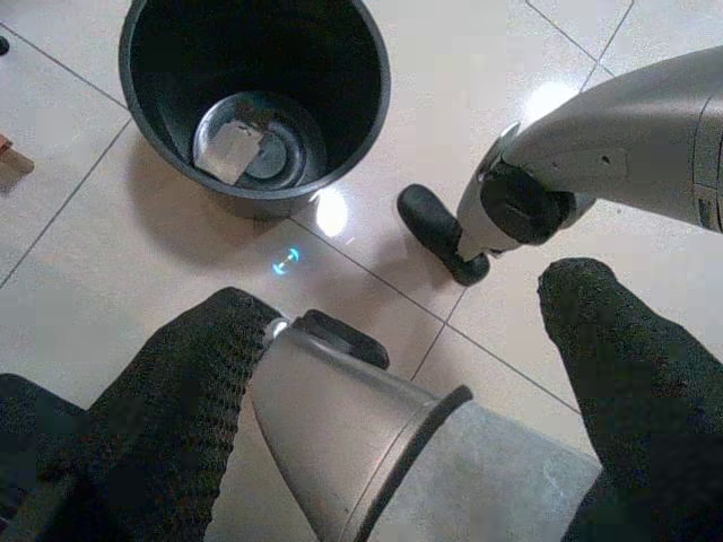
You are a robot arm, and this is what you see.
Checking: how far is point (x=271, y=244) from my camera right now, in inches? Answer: It's 25.6 in away.
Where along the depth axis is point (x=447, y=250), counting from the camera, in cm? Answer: The depth is 68.0 cm.
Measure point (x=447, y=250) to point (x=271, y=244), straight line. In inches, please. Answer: Looks like 10.0 in.
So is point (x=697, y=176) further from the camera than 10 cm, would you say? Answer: yes
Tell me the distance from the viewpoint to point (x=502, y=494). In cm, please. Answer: Maybe 14.0 cm.
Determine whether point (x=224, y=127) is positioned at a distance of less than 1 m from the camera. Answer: yes
